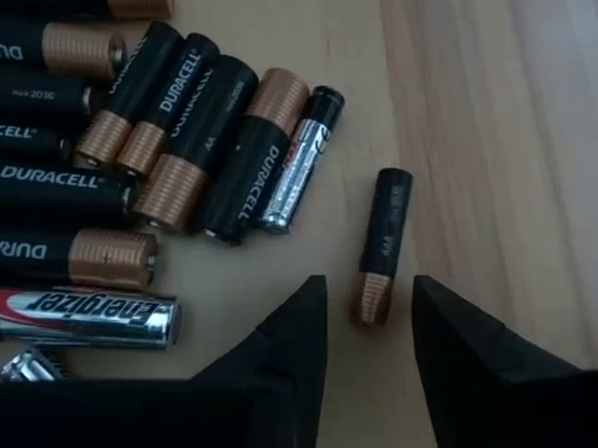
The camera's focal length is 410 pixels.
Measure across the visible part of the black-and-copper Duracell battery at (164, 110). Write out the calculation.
True size ≈ 4.4 cm
Opposite edges: (129, 173), (207, 37)
Apparent size = √((207 − 129)² + (173 − 37)²) = 157 px
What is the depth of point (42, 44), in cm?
10.2
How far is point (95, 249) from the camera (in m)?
0.09
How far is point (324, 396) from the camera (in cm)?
10.5
